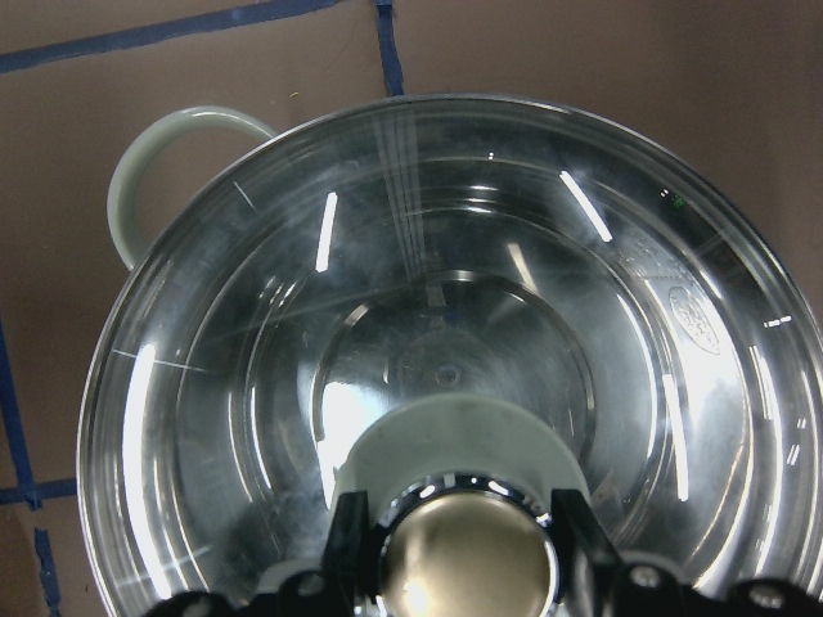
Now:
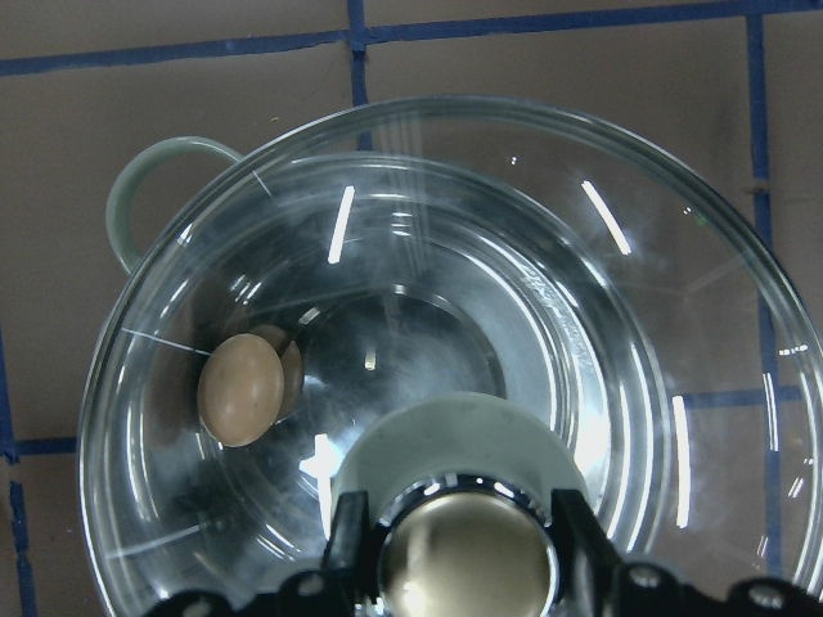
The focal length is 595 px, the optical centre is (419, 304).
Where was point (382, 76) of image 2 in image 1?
[413, 32]
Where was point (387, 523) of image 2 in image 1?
moved
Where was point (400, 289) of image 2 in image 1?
[463, 276]
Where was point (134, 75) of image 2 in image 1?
[132, 59]
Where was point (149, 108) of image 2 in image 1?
[152, 95]
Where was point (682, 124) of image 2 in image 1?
[771, 55]
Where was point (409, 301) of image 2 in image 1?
[478, 287]
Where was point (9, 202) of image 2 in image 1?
[6, 216]
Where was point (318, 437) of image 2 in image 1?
hidden
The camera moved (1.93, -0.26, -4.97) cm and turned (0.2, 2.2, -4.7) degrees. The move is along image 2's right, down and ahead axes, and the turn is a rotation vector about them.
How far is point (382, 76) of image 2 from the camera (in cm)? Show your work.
Match in image 1: (413, 32)
Lens distortion: small
Without the rotation = (413, 32) rotated by (-0.2, -2.2, 4.7) degrees = (412, 34)
Parallax in y = 34 − 76 = -42 px
Pixels from centre = 34 − 304 = -270 px
Depth = (focal length × move down − pixels from centre × move ahead) ÷ parallax = (595 × (-0.26) − (-270) × (-4.97)) ÷ (-42) = (-154.7 − 1341.9) ÷ (-42) = -1496.6 ÷ (-42) = 35.6 cm
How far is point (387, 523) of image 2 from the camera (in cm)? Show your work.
Match in image 1: it moved, so can't triangulate
Estimated depth ≈ 13.4 cm
